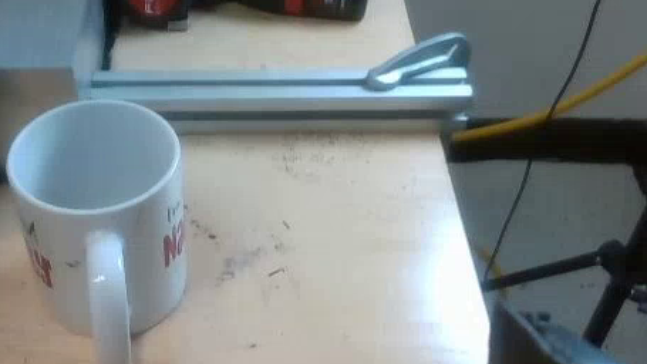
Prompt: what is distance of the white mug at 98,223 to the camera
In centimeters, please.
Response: It's roughly 38.7cm from the lens.

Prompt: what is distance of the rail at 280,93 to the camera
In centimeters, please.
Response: It's roughly 55.7cm from the lens.

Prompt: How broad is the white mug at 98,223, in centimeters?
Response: Close to 7.8cm.

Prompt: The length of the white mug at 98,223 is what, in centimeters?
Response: I'd put the white mug at 98,223 at 12.5cm.

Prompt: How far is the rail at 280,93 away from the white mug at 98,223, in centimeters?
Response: About 21.1cm.

